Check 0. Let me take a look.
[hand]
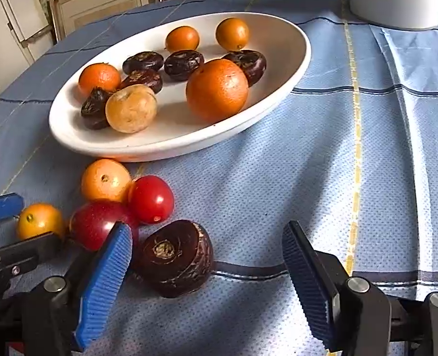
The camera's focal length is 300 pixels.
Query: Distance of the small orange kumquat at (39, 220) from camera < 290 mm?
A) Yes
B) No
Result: A
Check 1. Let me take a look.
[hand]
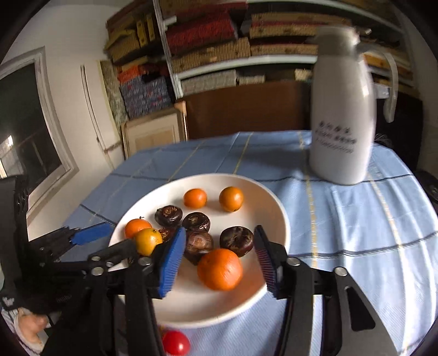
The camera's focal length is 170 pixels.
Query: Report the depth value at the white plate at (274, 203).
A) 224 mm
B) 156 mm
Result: A
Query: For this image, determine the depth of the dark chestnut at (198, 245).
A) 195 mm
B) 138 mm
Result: A
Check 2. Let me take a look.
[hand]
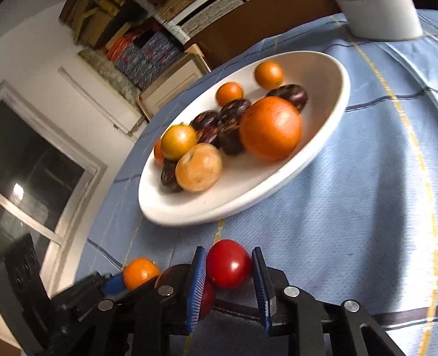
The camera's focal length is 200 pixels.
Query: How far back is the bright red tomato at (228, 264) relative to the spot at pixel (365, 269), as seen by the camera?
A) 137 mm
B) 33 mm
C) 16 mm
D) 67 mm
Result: B
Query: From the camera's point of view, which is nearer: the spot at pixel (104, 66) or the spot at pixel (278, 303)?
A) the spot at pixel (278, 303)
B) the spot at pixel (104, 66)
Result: A
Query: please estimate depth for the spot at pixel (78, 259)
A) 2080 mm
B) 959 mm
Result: B
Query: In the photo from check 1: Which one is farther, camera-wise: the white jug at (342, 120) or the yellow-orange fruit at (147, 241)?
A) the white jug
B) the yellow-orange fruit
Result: A
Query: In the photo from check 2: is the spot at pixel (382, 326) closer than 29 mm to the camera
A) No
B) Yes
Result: A
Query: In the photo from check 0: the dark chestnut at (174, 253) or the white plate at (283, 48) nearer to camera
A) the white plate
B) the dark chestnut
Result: B
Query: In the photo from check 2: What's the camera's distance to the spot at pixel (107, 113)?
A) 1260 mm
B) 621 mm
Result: A
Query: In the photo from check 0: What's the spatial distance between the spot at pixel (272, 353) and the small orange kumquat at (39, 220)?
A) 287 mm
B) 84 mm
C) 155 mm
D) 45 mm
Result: C
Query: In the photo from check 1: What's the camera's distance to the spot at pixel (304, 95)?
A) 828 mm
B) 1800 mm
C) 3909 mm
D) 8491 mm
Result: A
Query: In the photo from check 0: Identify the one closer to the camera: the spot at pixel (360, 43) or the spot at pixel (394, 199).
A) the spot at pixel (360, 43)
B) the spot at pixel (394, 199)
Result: B
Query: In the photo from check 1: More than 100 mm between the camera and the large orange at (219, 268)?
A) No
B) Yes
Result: B
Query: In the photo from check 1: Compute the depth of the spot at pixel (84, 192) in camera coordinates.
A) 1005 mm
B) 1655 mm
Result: A
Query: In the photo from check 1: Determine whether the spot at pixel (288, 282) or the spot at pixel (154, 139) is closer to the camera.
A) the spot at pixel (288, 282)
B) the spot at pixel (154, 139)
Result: A
